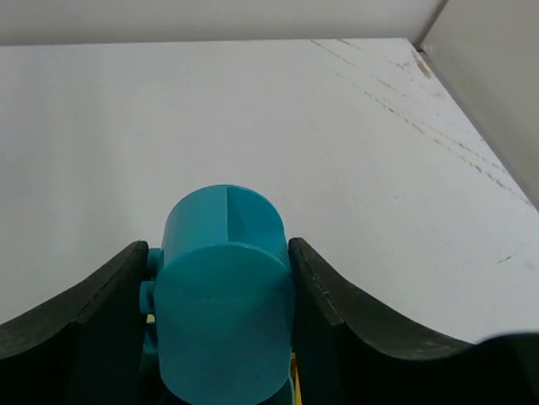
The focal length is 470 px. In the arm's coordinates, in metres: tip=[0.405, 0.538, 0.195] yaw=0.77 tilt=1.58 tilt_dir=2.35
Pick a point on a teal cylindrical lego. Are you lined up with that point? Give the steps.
Teal cylindrical lego: pixel (221, 306)
Where the gripper would land, going straight down: (220, 251)
Error right in the picture ≈ 0.000 m
Error up in the picture ≈ -0.025 m
Picture right, in the arm's axes = (cos(yaw), sin(yaw)) = (cos(0.77), sin(0.77)) = (0.718, 0.696)
Picture up, in the arm's axes = (-sin(yaw), cos(yaw)) = (-0.696, 0.718)
Move = error right × picture right + error up × picture up = 0.000 × (0.718, 0.696) + (-0.025) × (-0.696, 0.718) = (0.017, -0.018) m
Target = tip + move = (0.405, 0.538) + (0.017, -0.018) = (0.422, 0.520) m
Length of the move = √(0.017² + (-0.018)²) = 0.025 m
Lined up (within 0.02 m)? 0.025 ≥ 0.02, so no
